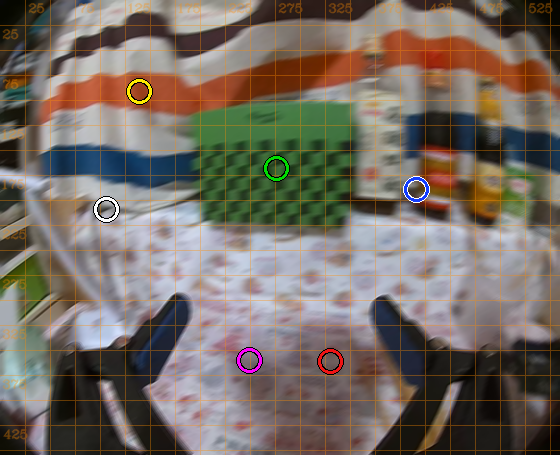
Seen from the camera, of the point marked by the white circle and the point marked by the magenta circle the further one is the point marked by the white circle.
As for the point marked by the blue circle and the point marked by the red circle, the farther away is the point marked by the blue circle.
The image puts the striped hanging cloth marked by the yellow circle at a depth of 217 millimetres.
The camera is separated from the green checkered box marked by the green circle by 211 millimetres.
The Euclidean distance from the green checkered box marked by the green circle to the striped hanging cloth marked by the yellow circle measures 251 millimetres.
